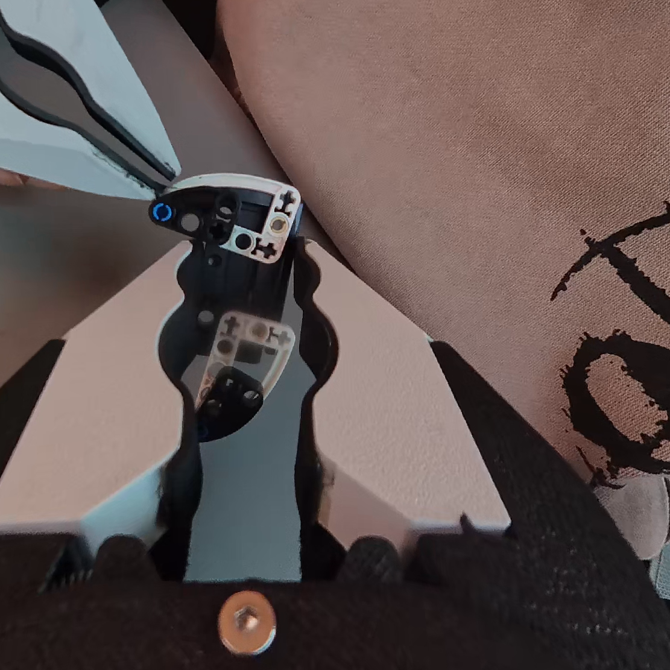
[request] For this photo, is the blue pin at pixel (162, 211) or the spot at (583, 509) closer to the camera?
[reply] The spot at (583, 509)
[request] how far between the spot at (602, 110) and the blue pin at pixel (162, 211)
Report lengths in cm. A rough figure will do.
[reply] 17 cm
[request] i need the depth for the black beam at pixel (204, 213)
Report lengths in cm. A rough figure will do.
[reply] 13 cm
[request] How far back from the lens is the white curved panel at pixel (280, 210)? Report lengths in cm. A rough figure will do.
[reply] 14 cm
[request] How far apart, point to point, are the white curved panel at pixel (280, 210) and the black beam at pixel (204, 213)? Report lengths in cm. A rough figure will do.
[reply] 2 cm
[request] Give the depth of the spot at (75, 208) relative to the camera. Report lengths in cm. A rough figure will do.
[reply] 17 cm
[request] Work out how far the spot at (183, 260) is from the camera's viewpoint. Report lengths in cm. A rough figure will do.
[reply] 11 cm
